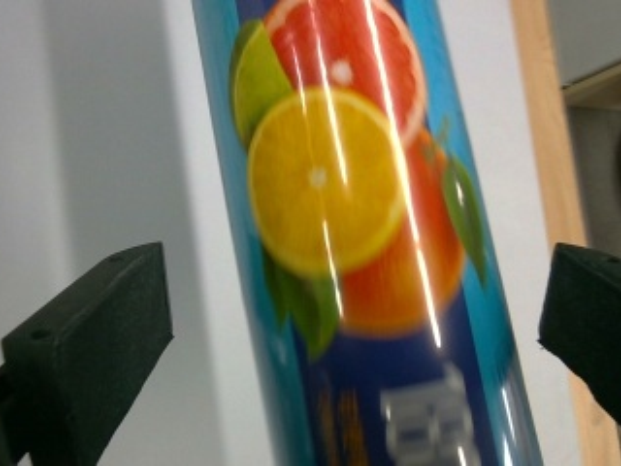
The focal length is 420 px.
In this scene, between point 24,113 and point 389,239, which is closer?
point 389,239

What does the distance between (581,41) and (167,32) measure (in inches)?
53.91

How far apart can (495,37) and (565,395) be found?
33.4cm

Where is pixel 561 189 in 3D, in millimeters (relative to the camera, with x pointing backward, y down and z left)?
(-434, -46, -263)

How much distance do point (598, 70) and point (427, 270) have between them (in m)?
1.45

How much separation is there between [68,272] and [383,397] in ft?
0.62

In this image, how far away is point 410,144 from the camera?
95mm

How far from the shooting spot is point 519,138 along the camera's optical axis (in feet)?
1.27

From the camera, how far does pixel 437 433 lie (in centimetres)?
9.0

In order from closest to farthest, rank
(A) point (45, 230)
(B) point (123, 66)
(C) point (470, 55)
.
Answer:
1. (A) point (45, 230)
2. (B) point (123, 66)
3. (C) point (470, 55)

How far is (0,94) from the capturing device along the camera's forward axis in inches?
8.44

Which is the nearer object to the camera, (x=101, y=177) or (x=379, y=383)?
(x=379, y=383)

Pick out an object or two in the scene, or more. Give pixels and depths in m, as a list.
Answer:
- plastic wrap roll [356,212]: 0.092 m

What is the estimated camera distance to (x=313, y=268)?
0.308 feet

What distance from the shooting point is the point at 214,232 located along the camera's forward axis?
0.25m

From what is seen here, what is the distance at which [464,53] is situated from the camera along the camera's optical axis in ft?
1.21

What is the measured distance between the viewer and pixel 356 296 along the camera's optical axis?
0.09 metres

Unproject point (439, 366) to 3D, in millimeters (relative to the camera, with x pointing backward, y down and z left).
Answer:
(-91, 29, -28)
